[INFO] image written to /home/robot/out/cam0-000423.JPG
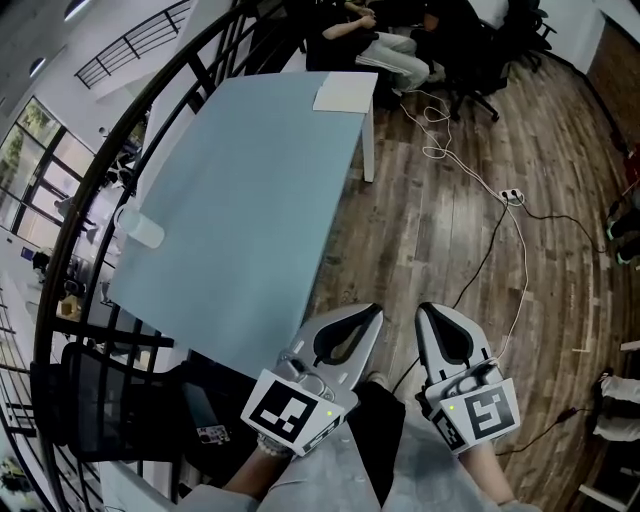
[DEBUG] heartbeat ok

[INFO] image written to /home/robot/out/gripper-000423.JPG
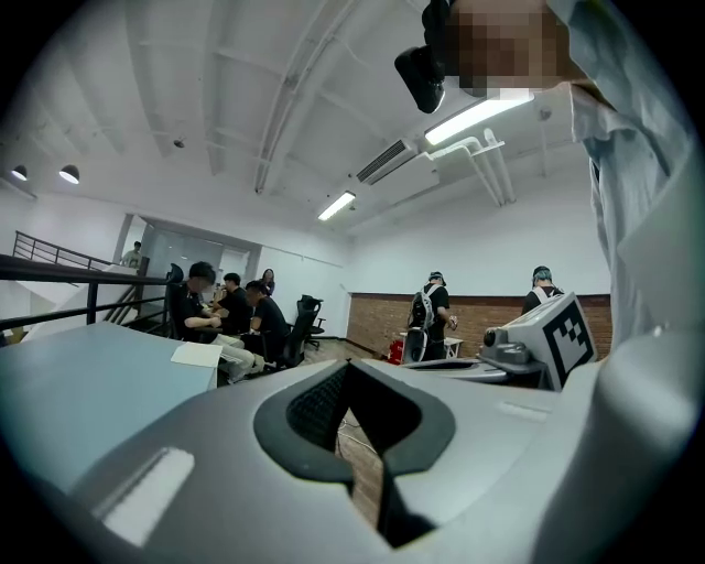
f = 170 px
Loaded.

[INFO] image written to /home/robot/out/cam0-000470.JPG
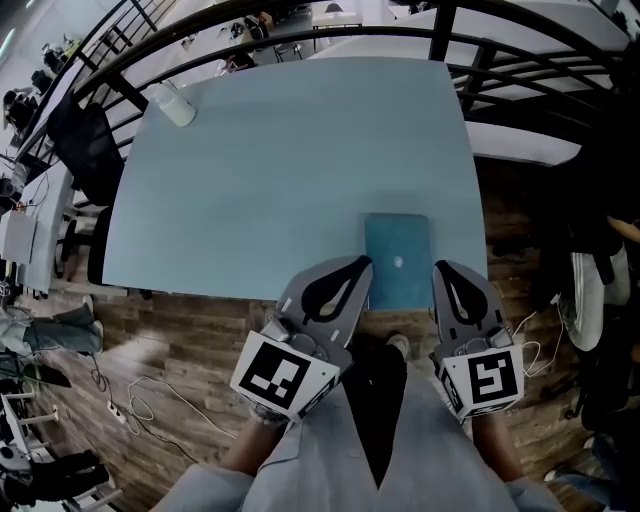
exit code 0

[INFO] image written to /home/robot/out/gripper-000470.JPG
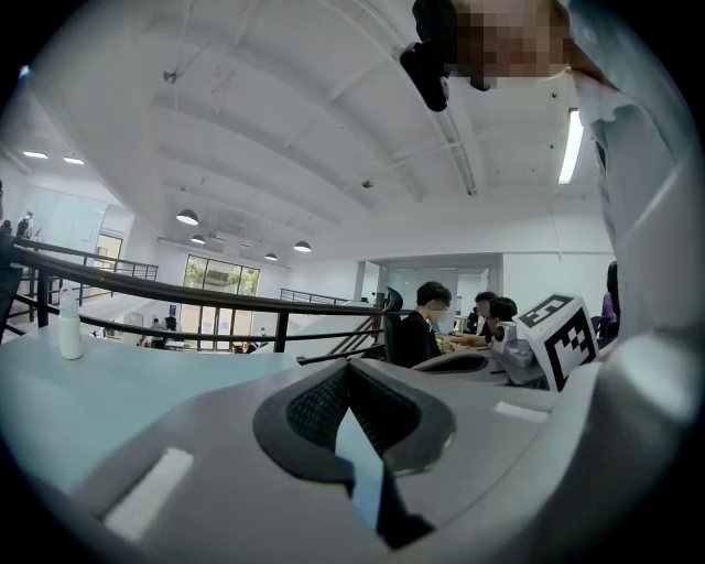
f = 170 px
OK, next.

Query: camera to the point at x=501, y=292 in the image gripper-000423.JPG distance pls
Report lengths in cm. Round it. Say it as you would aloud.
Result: one hundred eighty-six centimetres
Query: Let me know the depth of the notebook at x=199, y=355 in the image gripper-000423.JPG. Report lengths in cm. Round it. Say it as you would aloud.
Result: sixty centimetres
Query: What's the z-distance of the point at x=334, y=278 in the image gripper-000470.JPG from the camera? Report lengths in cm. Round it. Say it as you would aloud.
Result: four hundred ninety-nine centimetres
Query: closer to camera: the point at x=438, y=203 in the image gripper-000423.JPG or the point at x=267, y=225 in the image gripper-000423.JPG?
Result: the point at x=438, y=203 in the image gripper-000423.JPG
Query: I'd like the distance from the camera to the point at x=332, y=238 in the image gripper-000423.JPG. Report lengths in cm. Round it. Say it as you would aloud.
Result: four hundred thirty-nine centimetres
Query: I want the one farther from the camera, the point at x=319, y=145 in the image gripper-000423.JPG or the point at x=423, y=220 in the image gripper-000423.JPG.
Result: the point at x=423, y=220 in the image gripper-000423.JPG
